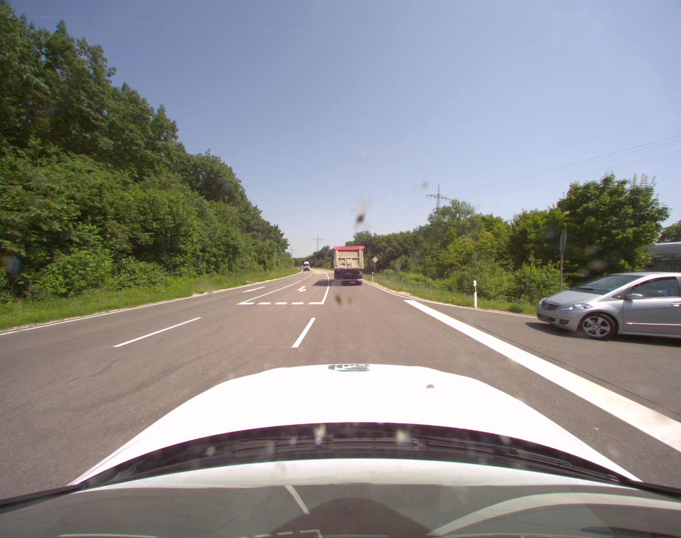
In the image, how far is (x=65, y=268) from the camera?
1272 cm

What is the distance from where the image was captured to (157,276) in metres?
19.0

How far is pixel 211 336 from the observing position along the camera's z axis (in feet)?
19.5

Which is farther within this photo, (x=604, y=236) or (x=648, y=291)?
(x=604, y=236)

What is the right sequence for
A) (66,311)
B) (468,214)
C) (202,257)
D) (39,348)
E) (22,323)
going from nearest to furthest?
(39,348), (22,323), (66,311), (202,257), (468,214)

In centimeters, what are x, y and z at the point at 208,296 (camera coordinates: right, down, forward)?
(-800, 167, 1494)

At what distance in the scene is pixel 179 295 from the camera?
576 inches

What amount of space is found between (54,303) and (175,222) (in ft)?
38.2

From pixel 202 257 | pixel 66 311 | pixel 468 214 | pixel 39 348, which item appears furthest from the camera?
pixel 468 214

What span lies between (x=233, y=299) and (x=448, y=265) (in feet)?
56.3

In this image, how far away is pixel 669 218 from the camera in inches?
595

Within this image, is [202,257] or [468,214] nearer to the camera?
[202,257]

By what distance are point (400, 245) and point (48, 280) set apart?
43114 mm

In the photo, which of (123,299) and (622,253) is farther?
(622,253)

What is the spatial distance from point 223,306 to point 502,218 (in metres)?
44.0

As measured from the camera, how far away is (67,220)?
474 inches

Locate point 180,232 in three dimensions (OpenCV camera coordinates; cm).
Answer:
(-1399, -292, 2166)

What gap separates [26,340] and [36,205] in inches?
380

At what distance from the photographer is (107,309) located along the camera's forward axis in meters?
10.3

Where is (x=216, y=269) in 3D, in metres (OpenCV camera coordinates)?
(-13.91, 0.26, 27.45)

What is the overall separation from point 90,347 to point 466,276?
17.5 meters

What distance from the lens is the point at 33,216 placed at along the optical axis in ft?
34.9

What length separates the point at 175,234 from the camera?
814 inches
